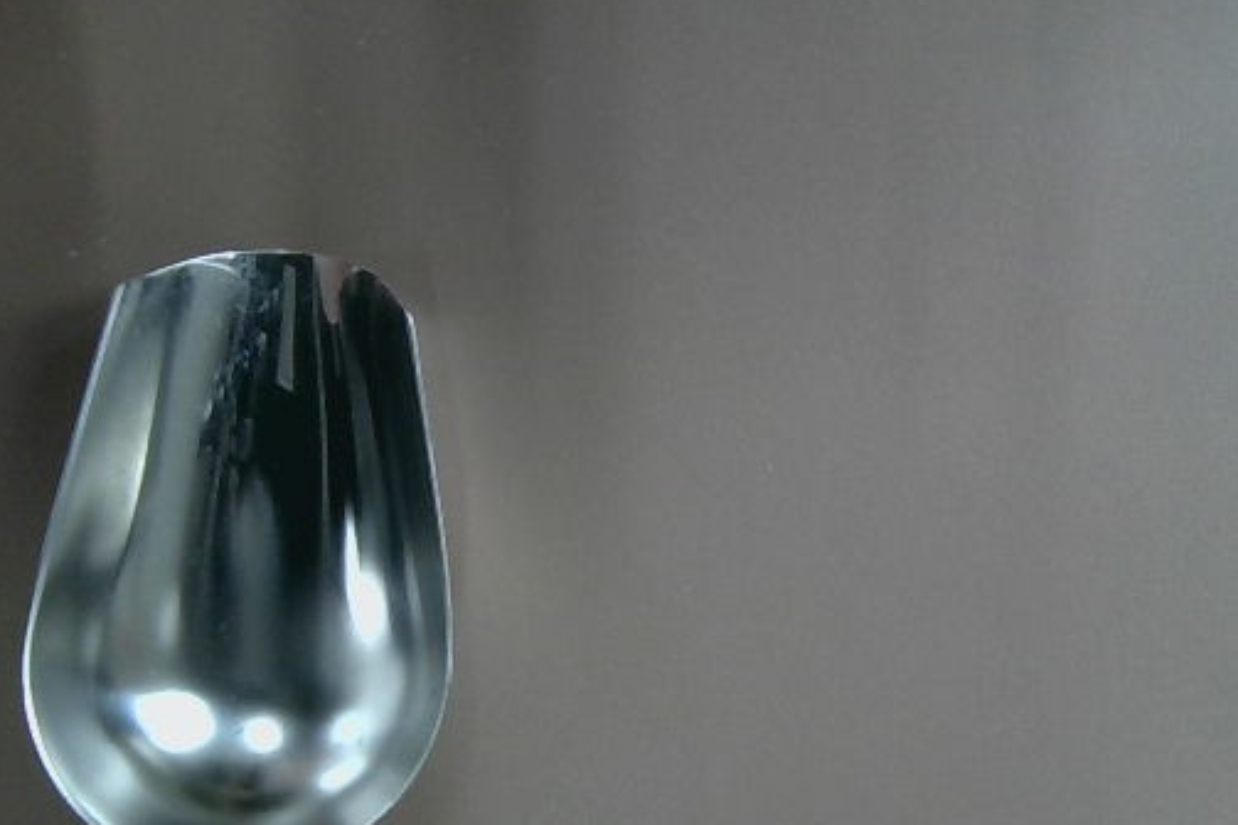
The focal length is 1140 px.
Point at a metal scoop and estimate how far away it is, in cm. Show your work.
Location: (239, 641)
Opposite edges: (25, 679), (446, 679)
Size in the image = 446 − 25 = 421 px
Actual size ≈ 9.5 cm
Distance from the camera = focal length × actual size / size in the image = 1140 × 9.5 / 421 = 25.7 cm
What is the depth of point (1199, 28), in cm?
29.8
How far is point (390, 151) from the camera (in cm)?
28.6
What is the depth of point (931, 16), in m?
0.291
